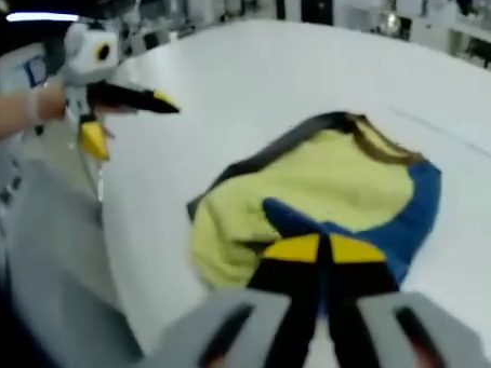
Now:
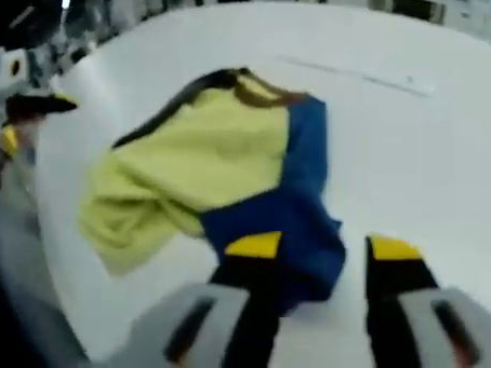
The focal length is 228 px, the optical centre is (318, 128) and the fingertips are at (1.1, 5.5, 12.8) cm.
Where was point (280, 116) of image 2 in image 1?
[399, 175]
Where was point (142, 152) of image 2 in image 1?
[264, 186]
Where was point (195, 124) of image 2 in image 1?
[317, 166]
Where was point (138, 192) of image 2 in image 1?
[263, 230]
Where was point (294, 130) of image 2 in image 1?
[415, 193]
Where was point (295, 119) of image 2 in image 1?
[414, 181]
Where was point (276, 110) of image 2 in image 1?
[394, 167]
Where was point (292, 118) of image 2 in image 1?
[411, 180]
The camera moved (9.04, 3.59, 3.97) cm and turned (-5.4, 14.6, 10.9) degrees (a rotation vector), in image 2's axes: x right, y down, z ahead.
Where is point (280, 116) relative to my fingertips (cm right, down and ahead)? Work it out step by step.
Match in image 1: (399, 175)
Lens distortion: too large to triangulate
Estimated depth ≈ 28.3 cm
Right of the camera = (x - centre x) * depth / focal length = (280 - 318) * 28.3 / 228 = -4.7 cm
Down from the camera = (y - centre y) * depth / focal length = (116 - 128) * 28.3 / 228 = -1.5 cm
Offset = (right, down, depth) - fingertips = (-4.7, -1.5, 28.3) - (1.1, 5.5, 12.8) = (-5.8, -7.0, 15.5) cm
Between the fingers? no
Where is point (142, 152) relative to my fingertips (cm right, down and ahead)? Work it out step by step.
Match in image 1: (264, 186)
Lens distortion: too large to triangulate
Estimated depth ≈ 20.7 cm
Right of the camera ≈ -20.8 cm
Down from the camera ≈ 2.8 cm
Offset = (right, down, depth) - fingertips = (-20.8, 2.8, 20.7) - (1.1, 5.5, 12.8) = (-21.9, -2.7, 7.9) cm
Between the fingers? no
